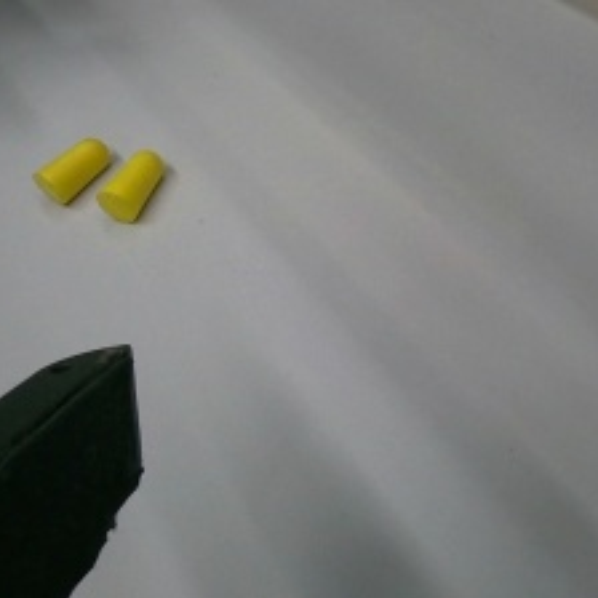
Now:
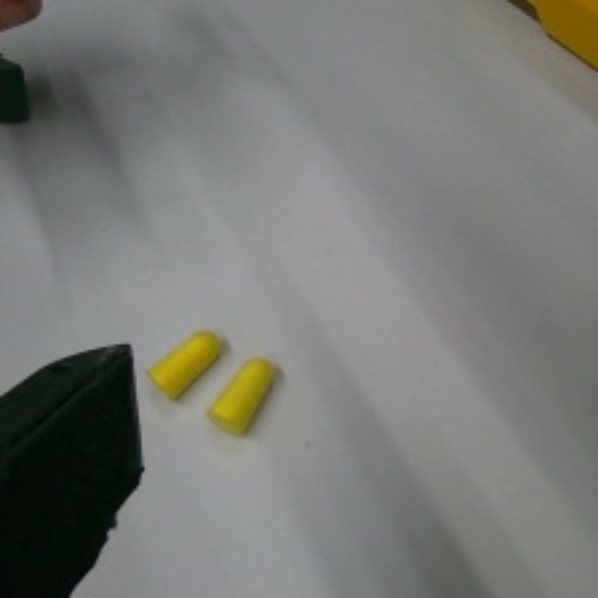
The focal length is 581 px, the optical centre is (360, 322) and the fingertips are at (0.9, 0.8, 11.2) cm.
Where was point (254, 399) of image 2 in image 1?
[144, 184]
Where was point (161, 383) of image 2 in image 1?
[51, 181]
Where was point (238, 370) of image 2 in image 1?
[127, 161]
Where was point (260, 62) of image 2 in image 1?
out of view
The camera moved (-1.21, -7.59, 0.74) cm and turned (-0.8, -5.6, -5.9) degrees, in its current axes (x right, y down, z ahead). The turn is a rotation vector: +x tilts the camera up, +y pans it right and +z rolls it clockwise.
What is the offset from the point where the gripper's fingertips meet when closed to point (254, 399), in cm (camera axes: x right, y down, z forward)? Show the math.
Same point in image 1: (144, 184)
Lens distortion: small
With the camera's turn undone = (144, 184) rotated by (0.8, 5.6, 5.9) degrees = (221, 162)
Shift in y = 162 - 399 = -237 px
Pixels from centre = 162 - 322 = -160 px
Depth = (focal length × move down - pixels from centre × move ahead) / shift = (581 × (-7.59) - (-160) × 0.74) / (-237) = (-4409.79 - (-118.4)) / (-237) = -4291.39 / (-237) = 18.1 cm
Right of the camera = (x - centre x) × depth / focal length = (254 - 360) × 18.1 / 581 = -3.3 cm
Down from the camera = (y - centre y) × depth / focal length = (399 - 322) × 18.1 / 581 = 2.4 cm
From the fingertips = (right, down, depth) - fingertips = (-3.3, 2.4, 18.1) - (0.9, 0.8, 11.2) = (-4.2, 1.6, 6.9) cm
If I closed now, would that point be between the fingertips? no
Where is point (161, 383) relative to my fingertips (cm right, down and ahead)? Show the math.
Same point in image 1: (51, 181)
Lens distortion: small
With the camera's turn undone = (51, 181) rotated by (0.8, 5.6, 5.9) degrees = (135, 152)
Shift in y = 152 - 383 = -231 px
Pixels from centre = 152 - 322 = -170 px
Depth = (focal length × move down - pixels from centre × move ahead) / shift = (581 × (-7.59) - (-170) × 0.74) / (-231) = (-4409.79 - (-125.8)) / (-231) = -4283.99 / (-231) = 18.5 cm
Right of the camera = (x - centre x) × depth / focal length = (161 - 360) × 18.5 / 581 = -6.3 cm
Down from the camera = (y - centre y) × depth / focal length = (383 - 322) × 18.5 / 581 = 1.9 cm
From the fingertips = (right, down, depth) - fingertips = (-6.3, 1.9, 18.5) - (0.9, 0.8, 11.2) = (-7.2, 1.1, 7.3) cm
If I closed now, would that point be between the fingertips? no
